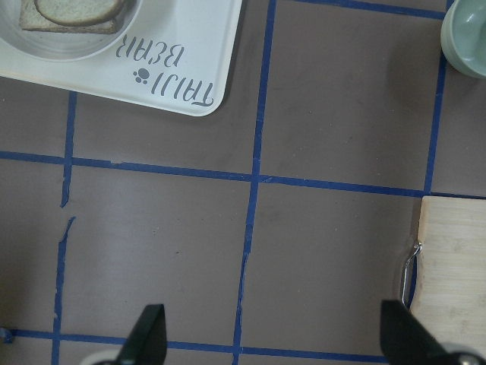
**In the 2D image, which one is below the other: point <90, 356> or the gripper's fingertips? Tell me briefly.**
In the 2D image, point <90, 356> is below the gripper's fingertips.

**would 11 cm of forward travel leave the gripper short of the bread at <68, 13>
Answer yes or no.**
yes

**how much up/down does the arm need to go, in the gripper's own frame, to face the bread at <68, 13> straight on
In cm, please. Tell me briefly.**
You need 22.4 cm up.

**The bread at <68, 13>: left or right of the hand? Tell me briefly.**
Left, I think.

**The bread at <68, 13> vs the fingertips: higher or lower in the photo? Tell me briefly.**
The bread at <68, 13> is higher in the photo.

